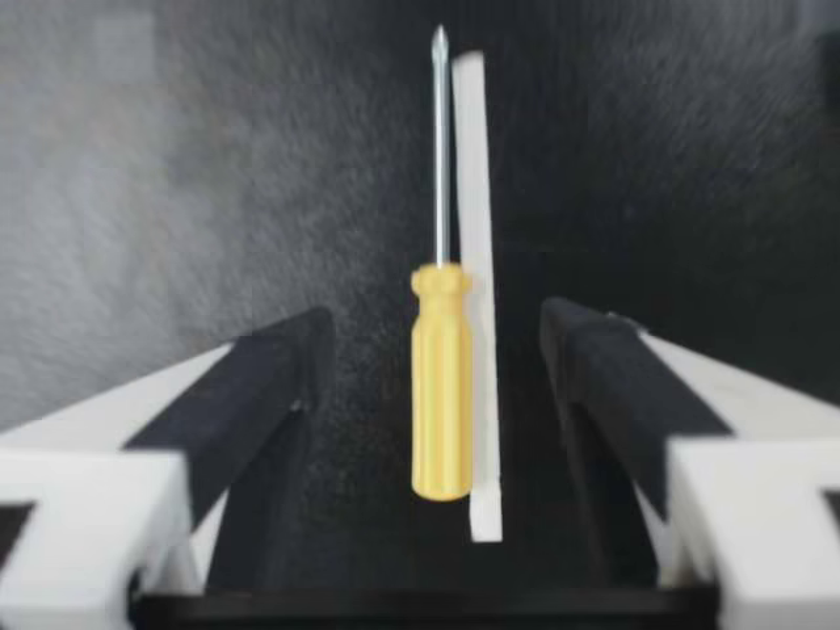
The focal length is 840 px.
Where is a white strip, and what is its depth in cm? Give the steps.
Location: (467, 68)
Endpoints: (468, 54), (487, 541)
Span in the image = √((487 − 468)² + (541 − 54)²) = 487 px
Actual span ≈ 14.8 cm
Distance = focal length × actual span / span in the image = 840 × 14.8 / 487 = 25.5 cm
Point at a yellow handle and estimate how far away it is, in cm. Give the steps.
Location: (441, 340)
Endpoints: (441, 267), (442, 500)
Span in the image = √((442 − 441)² + (500 − 267)²) = 233 px
Actual span ≈ 6.8 cm
Distance = focal length × actual span / span in the image = 840 × 6.8 / 233 = 24.5 cm
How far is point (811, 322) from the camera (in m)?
0.249
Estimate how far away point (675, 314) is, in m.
0.250
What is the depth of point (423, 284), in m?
0.248
